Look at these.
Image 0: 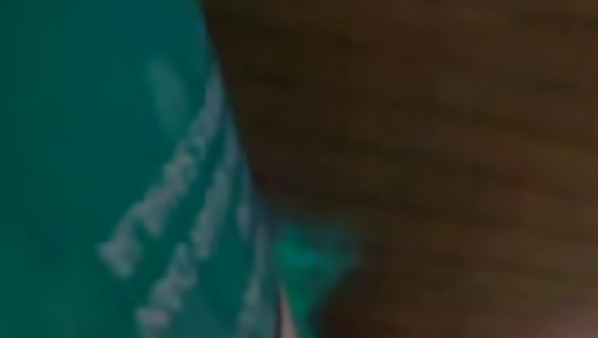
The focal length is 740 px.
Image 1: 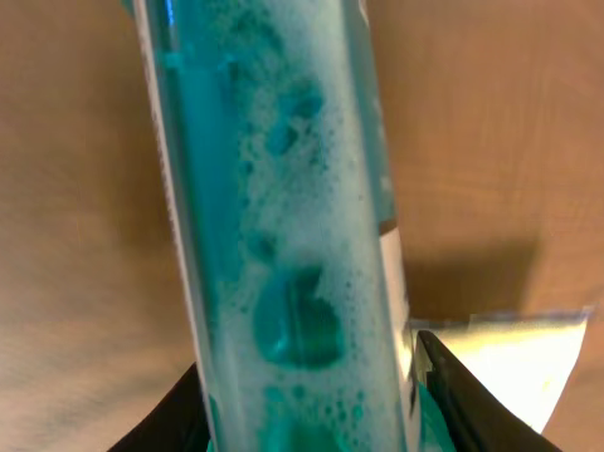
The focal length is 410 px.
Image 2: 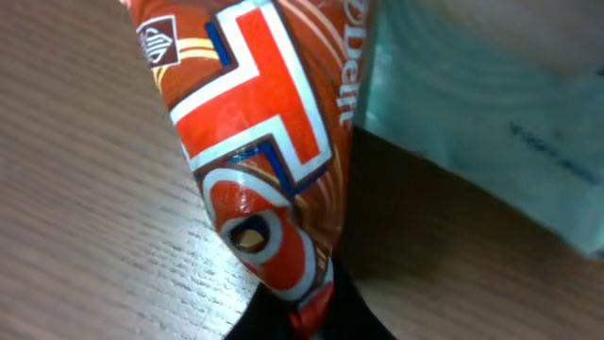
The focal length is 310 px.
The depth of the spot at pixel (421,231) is 3.7 in.
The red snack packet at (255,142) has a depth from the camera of 2.2 in.
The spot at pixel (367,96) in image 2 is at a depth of 3.4 in.
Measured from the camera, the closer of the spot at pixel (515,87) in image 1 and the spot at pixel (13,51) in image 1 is the spot at pixel (13,51) in image 1.
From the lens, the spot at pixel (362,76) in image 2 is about 3.4 in away.
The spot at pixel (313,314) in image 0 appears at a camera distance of 3.7 in.
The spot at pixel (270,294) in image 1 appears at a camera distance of 2.3 in.
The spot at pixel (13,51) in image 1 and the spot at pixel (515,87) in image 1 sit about 8.0 in from each other.
